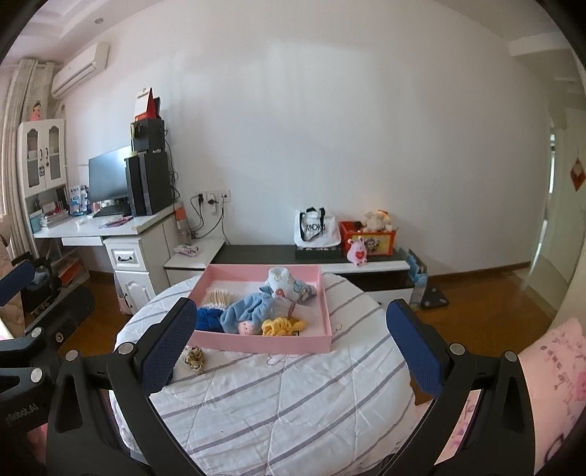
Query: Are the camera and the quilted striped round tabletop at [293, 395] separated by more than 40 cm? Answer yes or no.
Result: no
